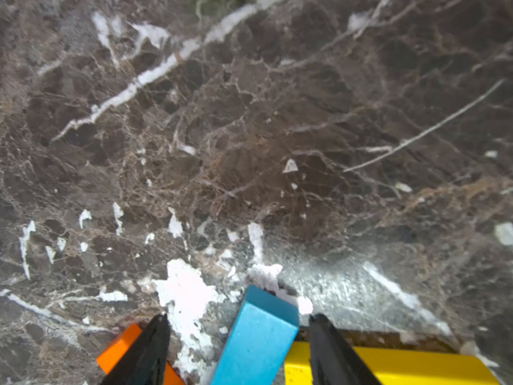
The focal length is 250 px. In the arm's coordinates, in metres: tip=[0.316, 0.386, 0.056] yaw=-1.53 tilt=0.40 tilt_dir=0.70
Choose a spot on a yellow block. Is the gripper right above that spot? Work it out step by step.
Yellow block: at (427, 379)
Where the gripper would land: (257, 280)
Gap right in the picture ≈ 0.078 m
Gap up in the picture ≈ -0.030 m
Picture right, in the arm's axes = (cos(yaw), sin(yaw)) = (cos(-1.53), sin(-1.53)) = (0.041, -0.999)
Picture up, in the arm's axes = (-sin(yaw), cos(yaw)) = (0.999, 0.041)
Move = gap right × picture right + gap up × picture up = 0.078 × (0.041, -0.999) + (-0.030) × (0.999, 0.041) = (-0.027, -0.079) m
New position = tip + move = (0.316, 0.386) + (-0.027, -0.079) = (0.289, 0.307) m
Distance to move = √((-0.027)² + (-0.079)²) = 0.083 m
Lined up (within 0.02 m)? 0.083 ≥ 0.02, so no
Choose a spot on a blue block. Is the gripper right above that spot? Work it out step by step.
Blue block: at (265, 329)
Where the gripper would land: (257, 280)
Gap right in the picture ≈ 0.006 m
Gap up in the picture ≈ -0.017 m
Picture right, in the arm's axes = (cos(yaw), sin(yaw)) = (cos(-1.53), sin(-1.53)) = (0.041, -0.999)
Picture up, in the arm's axes = (-sin(yaw), cos(yaw)) = (0.999, 0.041)
Move = gap right × picture right + gap up × picture up = 0.006 × (0.041, -0.999) + (-0.017) × (0.999, 0.041) = (-0.017, -0.007) m
New position = tip + move = (0.316, 0.386) + (-0.017, -0.007) = (0.299, 0.379) m
Distance to move = √((-0.017)² + (-0.007)²) = 0.018 m
Lined up (within 0.02 m)? 0.018 < 0.02, so yes
